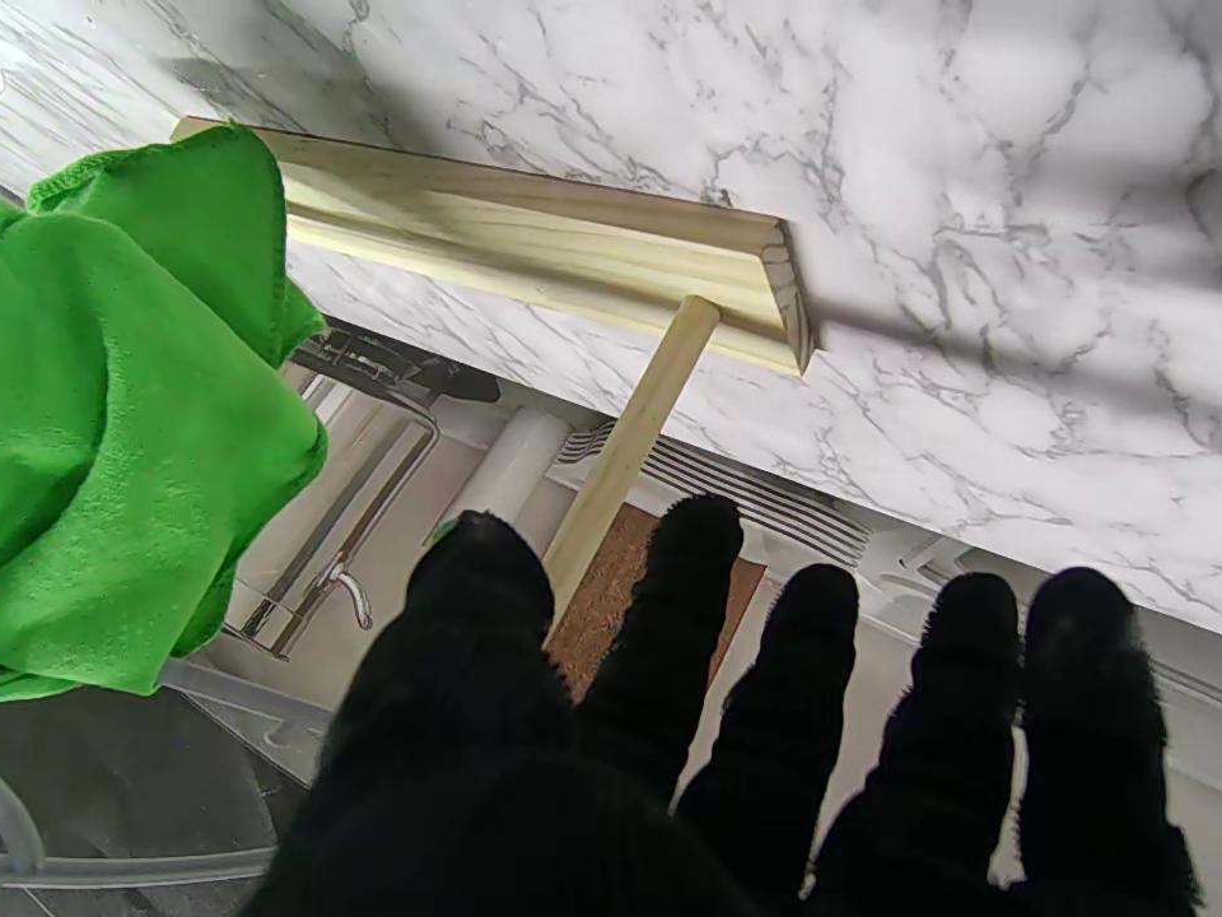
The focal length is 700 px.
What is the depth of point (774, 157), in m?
0.191
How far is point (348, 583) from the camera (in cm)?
56.8
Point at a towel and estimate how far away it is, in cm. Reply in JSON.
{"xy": [84, 408], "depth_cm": 22.0}
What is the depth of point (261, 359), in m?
0.263
